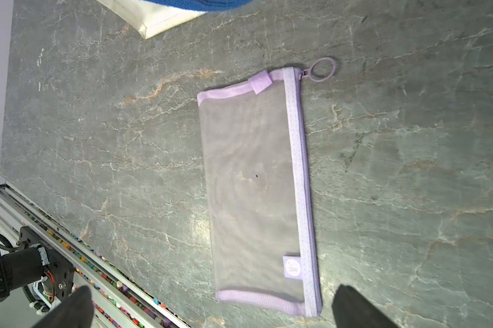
1. Q: how far are the fingertips from the small square label near [292, 261]?
Around 17.4 centimeters
2. Tell me the sideways offset of the pencil pouch near [263, 245] relative to the end effector.
Right 5.3 centimeters
3. Estimate how much forward motion is left before the fingertips draw even with the pencil pouch near [263, 245].
Around 13.5 centimeters
